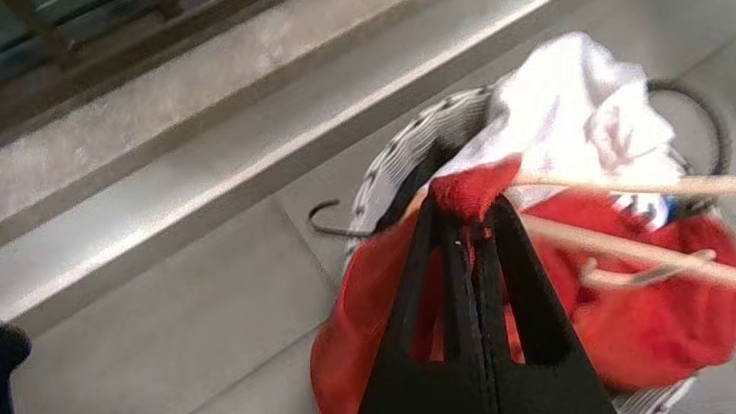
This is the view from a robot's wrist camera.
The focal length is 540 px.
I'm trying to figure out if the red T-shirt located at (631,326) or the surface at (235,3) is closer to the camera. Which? The red T-shirt located at (631,326).
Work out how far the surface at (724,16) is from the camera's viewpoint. 1.031 metres.
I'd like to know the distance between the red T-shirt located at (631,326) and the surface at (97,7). 0.664 metres.
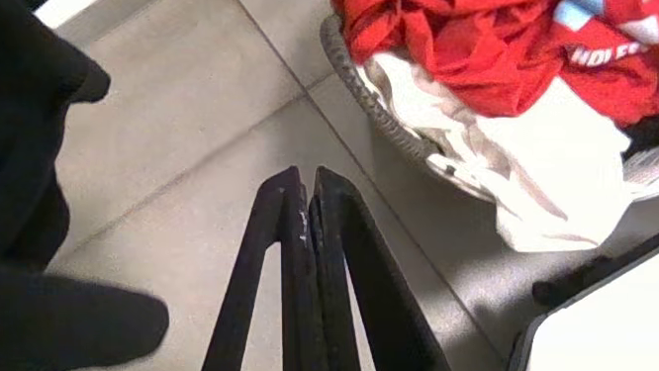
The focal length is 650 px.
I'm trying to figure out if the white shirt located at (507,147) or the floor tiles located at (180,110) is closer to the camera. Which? The white shirt.
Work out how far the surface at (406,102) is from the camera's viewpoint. 0.507 metres.
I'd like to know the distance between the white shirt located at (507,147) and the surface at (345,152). 0.371 metres.
